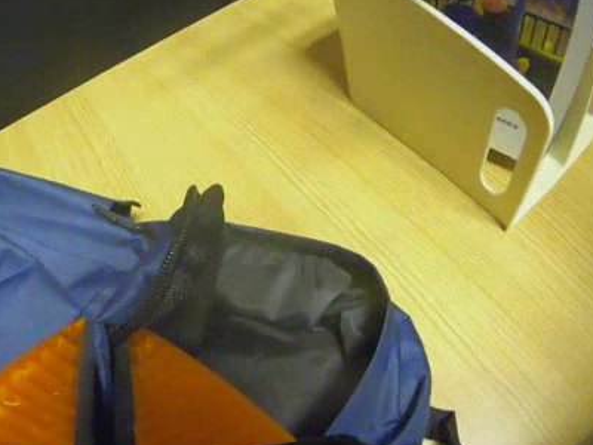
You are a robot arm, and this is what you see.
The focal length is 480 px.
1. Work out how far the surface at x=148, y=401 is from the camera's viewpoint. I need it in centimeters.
10.4cm
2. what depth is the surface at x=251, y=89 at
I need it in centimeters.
49.4cm
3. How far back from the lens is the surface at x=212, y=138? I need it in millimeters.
463mm
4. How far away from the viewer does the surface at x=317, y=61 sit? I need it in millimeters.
506mm
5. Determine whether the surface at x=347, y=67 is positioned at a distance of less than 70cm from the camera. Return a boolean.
true
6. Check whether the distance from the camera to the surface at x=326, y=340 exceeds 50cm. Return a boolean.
false
